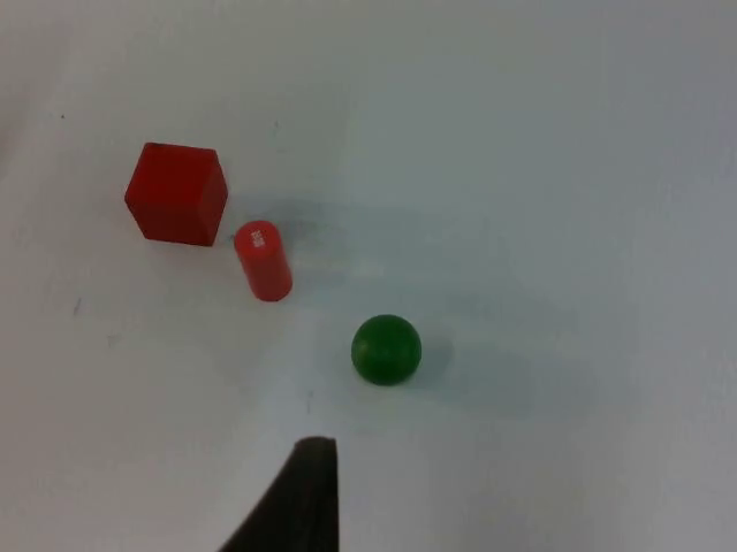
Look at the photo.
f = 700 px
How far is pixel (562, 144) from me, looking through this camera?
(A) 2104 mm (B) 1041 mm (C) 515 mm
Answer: (C)
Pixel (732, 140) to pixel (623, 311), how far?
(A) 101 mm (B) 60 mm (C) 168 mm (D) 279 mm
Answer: (C)
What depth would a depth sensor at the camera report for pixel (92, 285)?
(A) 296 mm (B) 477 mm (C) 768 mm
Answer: (B)
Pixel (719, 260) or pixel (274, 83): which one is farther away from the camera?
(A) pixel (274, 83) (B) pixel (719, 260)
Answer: (A)
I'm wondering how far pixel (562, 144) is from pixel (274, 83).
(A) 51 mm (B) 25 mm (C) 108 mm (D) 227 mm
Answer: (D)
